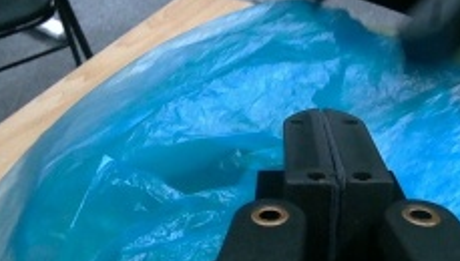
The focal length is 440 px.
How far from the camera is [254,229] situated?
2.70 inches

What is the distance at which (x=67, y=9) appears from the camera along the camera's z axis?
1068 millimetres

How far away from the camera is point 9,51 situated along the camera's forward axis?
1621 millimetres

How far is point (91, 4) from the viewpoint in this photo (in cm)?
183.3

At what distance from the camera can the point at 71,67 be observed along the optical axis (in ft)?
5.073

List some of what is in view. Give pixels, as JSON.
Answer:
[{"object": "bag", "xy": [185, 123]}]

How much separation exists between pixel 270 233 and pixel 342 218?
0.056 ft

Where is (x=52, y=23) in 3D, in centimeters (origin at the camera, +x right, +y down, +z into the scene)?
(-63.5, -39.0, 165.4)

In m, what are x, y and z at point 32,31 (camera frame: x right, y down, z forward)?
(-0.721, -0.368, 1.692)

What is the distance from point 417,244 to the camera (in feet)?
0.202

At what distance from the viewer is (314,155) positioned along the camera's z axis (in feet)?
0.288

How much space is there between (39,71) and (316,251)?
1.628 meters

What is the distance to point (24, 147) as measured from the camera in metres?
0.460
